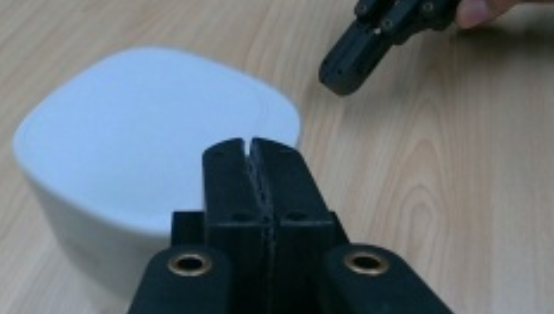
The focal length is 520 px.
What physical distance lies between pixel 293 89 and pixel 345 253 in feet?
0.938

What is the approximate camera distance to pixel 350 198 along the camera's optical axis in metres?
0.289

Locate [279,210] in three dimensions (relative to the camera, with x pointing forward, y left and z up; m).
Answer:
(0.089, 0.000, -0.009)

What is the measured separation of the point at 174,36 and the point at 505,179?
0.256m

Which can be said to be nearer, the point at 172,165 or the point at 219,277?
the point at 219,277

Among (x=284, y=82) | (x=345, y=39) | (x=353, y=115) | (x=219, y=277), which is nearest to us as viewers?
(x=219, y=277)

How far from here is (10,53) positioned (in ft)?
1.294

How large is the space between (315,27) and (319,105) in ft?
0.316

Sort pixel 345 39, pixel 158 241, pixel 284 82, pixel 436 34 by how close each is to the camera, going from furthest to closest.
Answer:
pixel 436 34 > pixel 284 82 > pixel 345 39 > pixel 158 241

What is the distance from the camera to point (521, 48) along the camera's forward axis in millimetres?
388

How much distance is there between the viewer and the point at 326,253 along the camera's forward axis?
0.080 metres

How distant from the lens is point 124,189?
135 mm

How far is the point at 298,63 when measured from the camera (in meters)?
0.381

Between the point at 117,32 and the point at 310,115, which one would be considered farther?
the point at 117,32

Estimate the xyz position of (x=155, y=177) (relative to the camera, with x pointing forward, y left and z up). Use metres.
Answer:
(0.139, 0.034, -0.006)

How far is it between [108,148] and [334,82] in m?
0.183

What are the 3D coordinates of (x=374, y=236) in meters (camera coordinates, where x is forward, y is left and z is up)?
(0.271, -0.049, -0.041)

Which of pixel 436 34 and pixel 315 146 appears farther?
pixel 436 34

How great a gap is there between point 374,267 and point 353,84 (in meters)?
0.242

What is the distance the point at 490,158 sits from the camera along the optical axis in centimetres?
31.2

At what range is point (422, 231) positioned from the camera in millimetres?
273

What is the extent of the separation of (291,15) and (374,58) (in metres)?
0.140

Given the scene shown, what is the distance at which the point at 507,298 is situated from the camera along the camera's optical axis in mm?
247
